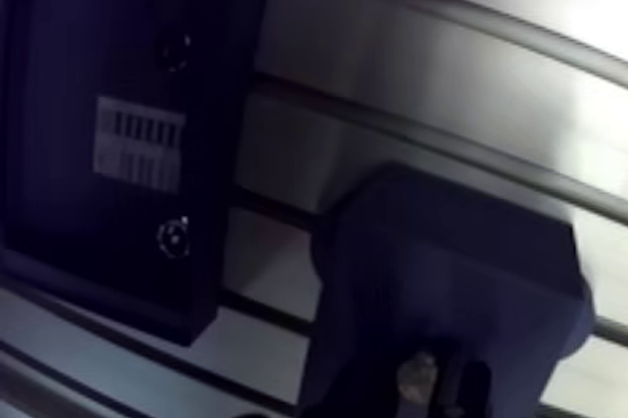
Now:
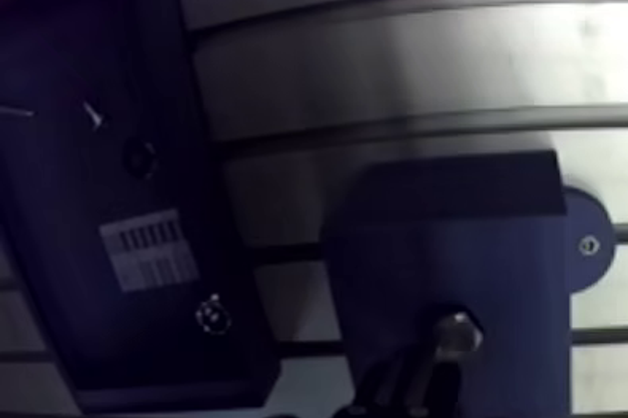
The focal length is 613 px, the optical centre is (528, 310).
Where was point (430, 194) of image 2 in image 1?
[452, 223]
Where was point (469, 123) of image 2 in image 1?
[504, 165]
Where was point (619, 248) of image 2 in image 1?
[590, 339]
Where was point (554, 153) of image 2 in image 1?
[571, 229]
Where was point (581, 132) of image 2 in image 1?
[599, 218]
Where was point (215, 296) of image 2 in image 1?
[185, 219]
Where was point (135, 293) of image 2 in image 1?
[106, 178]
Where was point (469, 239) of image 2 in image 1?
[480, 286]
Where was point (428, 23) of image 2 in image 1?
[513, 56]
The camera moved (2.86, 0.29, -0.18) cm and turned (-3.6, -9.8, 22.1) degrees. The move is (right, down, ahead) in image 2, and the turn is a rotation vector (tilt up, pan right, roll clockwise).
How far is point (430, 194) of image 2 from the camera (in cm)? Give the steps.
Match in image 1: (452, 223)
Lens distortion: small
Without the rotation = (452, 223) rotated by (3.6, 9.8, -22.1) degrees = (520, 200)
Shift in x = 520 − 430 = 90 px
Pixels from centre = 520 − 528 = -8 px
Depth = (focal length × move right − pixels from centre × move ahead) ÷ shift = (613 × 2.86 − (-8) × (-0.18)) ÷ 90 = (1753.18 − 1.44) ÷ 90 = 1751.74 ÷ 90 = 19.5 cm
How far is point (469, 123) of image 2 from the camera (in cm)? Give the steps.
Match in image 1: (504, 165)
Lens distortion: too large to triangulate
Estimated depth ≈ 22.9 cm
